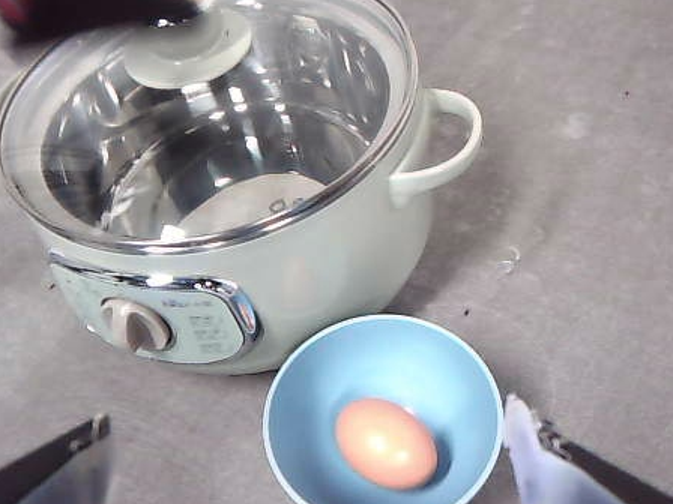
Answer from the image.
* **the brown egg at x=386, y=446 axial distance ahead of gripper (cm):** 18
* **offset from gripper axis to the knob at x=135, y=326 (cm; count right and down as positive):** -9, 7
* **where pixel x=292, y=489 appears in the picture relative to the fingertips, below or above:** below
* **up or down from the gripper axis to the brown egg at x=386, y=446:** down
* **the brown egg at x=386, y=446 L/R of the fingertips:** right
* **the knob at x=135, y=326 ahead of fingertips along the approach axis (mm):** 208
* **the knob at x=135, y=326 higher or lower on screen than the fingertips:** higher
